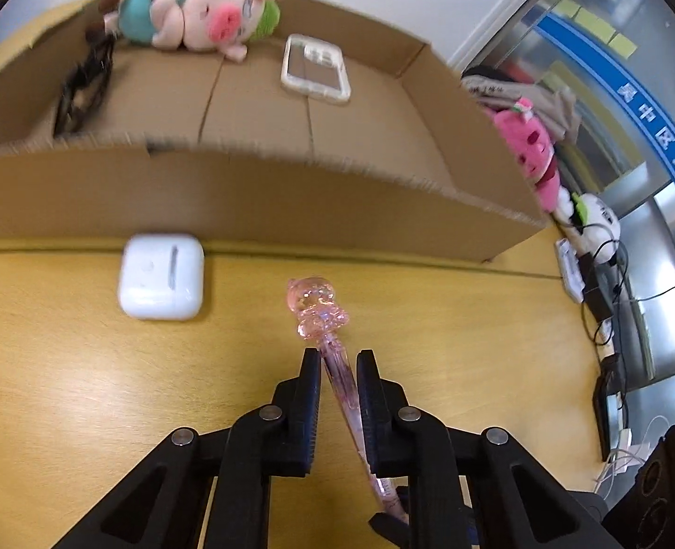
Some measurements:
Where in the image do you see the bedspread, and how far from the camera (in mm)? Not in view
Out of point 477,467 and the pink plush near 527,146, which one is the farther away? pink plush near 527,146
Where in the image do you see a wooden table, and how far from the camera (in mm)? 458,334, 205 millimetres
